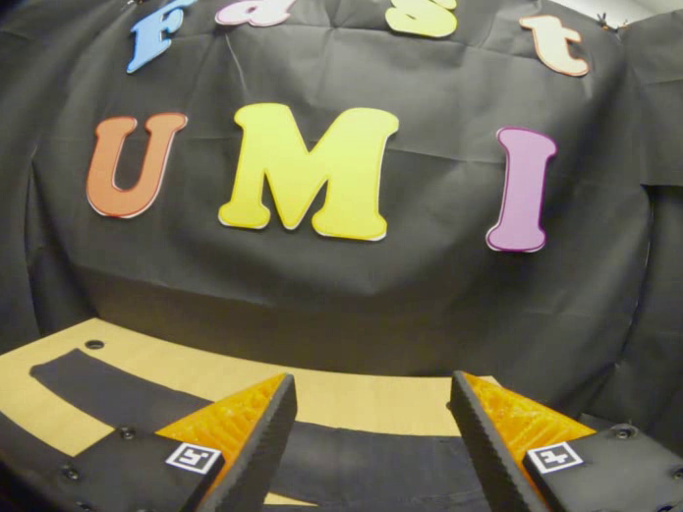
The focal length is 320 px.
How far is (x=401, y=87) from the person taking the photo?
2.010 ft

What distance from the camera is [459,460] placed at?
382 millimetres

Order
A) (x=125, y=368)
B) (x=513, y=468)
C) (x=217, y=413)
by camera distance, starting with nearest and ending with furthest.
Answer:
(x=513, y=468), (x=217, y=413), (x=125, y=368)

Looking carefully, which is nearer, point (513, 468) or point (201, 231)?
point (513, 468)

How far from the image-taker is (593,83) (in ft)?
1.812

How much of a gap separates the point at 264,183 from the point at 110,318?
630 millimetres

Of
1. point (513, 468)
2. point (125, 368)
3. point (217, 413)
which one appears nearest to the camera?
point (513, 468)

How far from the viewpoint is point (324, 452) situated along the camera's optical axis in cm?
41.4

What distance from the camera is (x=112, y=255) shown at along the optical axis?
0.630m

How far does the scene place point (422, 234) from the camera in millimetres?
632

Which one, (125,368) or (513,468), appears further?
(125,368)

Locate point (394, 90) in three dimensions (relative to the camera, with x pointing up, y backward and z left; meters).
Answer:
(0.424, -0.613, -0.111)

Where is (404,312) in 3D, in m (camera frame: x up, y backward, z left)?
(-0.144, -0.677, -0.138)

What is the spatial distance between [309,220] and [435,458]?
558 millimetres

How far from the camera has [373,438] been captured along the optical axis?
461 millimetres

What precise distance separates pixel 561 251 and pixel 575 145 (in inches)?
12.49

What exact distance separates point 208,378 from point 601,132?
48.89 inches

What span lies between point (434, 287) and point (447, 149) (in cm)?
34.2

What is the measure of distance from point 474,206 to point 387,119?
0.284 metres

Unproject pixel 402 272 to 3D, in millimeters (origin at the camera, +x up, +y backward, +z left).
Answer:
(-40, -643, -126)

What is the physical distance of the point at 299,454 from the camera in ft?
1.320

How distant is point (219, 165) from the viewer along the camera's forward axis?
0.619 meters
